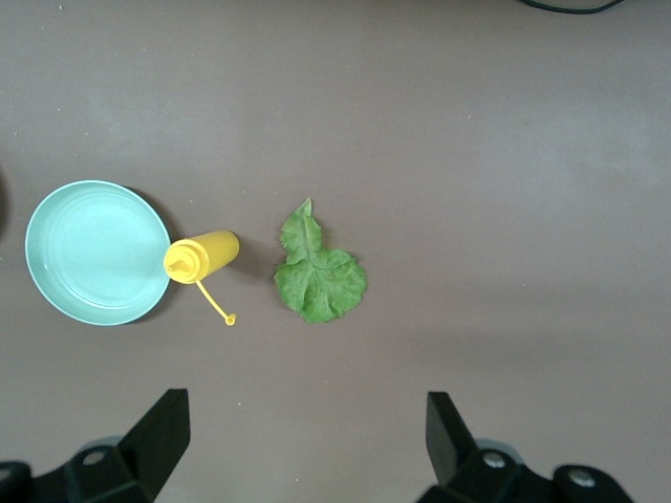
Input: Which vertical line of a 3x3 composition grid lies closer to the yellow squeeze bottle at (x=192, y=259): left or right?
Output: left
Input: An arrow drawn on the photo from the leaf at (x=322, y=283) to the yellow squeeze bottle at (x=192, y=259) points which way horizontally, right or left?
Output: left
